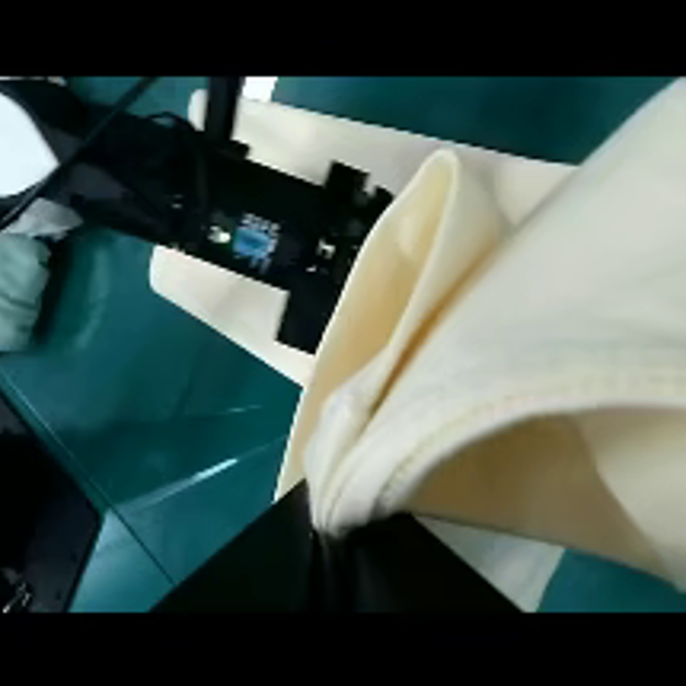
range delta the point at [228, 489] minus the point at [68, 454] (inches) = -6
